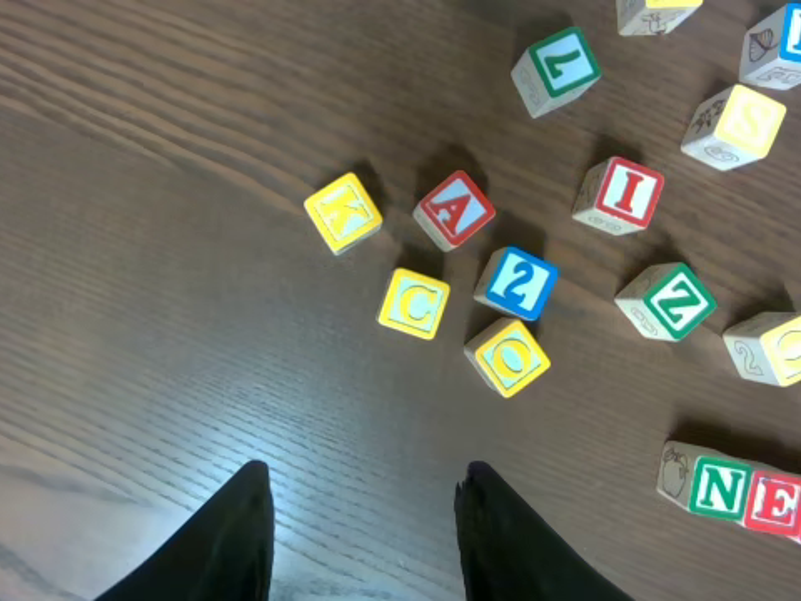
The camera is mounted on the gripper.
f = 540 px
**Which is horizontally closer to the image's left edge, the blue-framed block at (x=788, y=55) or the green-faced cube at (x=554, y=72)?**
The green-faced cube.

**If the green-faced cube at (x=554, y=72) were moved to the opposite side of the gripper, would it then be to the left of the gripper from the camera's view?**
Yes.

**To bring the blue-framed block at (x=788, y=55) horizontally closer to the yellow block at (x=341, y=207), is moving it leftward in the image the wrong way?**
No.

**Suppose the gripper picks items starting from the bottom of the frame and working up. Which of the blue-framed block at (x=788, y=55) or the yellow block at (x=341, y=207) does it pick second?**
The blue-framed block.

